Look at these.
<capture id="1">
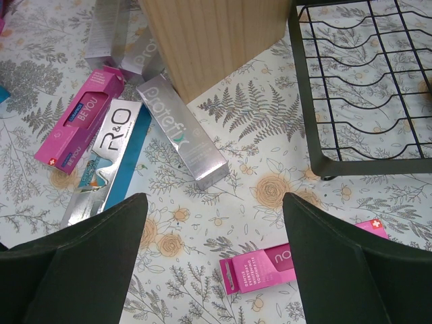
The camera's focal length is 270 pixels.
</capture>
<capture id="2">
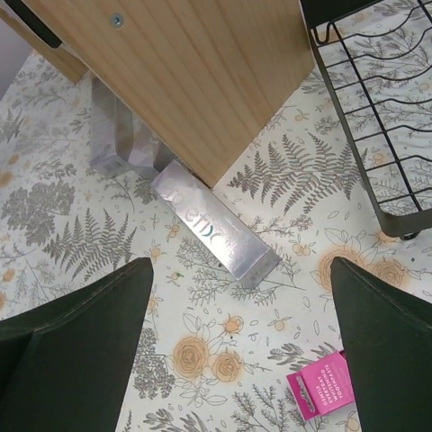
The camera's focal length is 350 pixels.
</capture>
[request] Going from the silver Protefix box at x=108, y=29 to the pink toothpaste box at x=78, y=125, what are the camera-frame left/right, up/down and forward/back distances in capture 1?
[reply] Left by 2.3 centimeters, down by 15.9 centimeters, back by 4.8 centimeters
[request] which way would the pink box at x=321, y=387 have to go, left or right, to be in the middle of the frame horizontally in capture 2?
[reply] Left
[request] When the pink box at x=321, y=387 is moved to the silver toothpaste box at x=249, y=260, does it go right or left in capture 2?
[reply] Left
